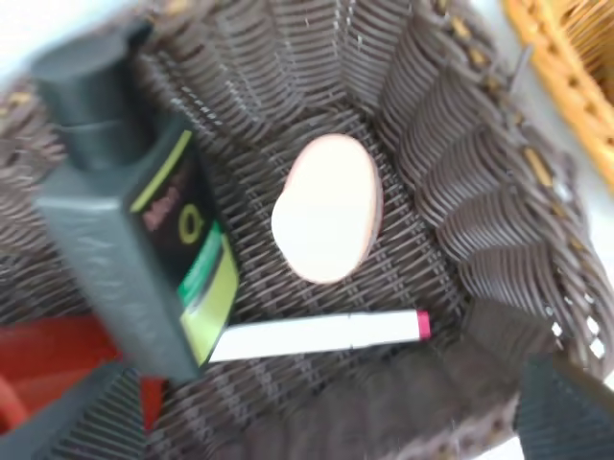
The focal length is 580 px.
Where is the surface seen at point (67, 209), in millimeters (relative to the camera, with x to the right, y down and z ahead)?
(-79, -8, 188)

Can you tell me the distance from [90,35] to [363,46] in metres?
0.11

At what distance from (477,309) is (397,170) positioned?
0.245ft

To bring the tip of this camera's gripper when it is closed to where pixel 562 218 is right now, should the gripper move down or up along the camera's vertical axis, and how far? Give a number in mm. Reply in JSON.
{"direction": "up", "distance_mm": 35}

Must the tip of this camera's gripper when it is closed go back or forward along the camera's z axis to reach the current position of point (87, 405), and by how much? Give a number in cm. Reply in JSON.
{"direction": "back", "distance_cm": 2.6}

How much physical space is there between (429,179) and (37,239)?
0.19m

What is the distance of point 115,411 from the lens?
0.351 ft

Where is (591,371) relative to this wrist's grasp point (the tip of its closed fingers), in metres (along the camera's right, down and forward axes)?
(0.084, 0.013, 0.060)

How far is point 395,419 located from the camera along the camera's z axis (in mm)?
224

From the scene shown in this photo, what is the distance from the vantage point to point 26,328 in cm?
24.0

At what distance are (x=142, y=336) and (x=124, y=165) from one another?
75 millimetres

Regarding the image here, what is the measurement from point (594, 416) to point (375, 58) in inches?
7.16

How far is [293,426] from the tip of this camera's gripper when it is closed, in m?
0.15

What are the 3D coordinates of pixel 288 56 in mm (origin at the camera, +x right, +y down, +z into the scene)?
(-10, -76, 247)

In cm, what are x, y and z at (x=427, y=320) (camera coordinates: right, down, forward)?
(5.3, 4.0, 27.0)

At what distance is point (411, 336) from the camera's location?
26.8 centimetres

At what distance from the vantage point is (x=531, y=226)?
20.0 cm

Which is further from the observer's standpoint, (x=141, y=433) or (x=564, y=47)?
(x=564, y=47)

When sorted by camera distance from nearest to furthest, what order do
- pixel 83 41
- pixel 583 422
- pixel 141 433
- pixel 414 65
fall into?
pixel 583 422 < pixel 141 433 < pixel 83 41 < pixel 414 65

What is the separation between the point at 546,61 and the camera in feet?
0.69

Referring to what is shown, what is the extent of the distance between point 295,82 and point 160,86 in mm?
64

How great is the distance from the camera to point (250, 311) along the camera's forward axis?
29.4cm

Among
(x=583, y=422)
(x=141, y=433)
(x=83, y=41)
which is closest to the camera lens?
(x=583, y=422)

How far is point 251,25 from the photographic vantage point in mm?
221

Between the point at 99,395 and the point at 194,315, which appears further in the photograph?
the point at 194,315

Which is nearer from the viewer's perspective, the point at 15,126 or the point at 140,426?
the point at 140,426

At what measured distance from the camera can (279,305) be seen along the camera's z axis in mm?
293
